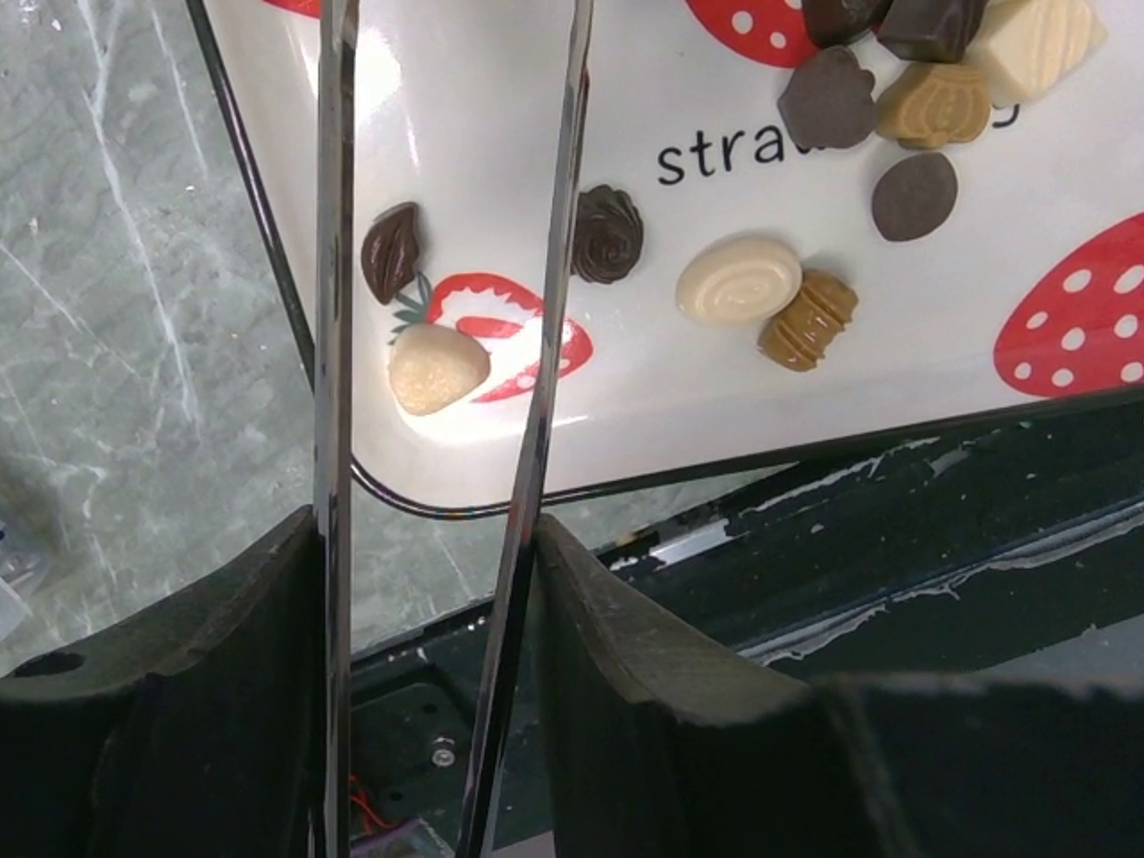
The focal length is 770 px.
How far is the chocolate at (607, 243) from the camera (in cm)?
23.5
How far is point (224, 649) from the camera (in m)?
0.085
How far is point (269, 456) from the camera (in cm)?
29.0
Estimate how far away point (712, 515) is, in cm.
29.6
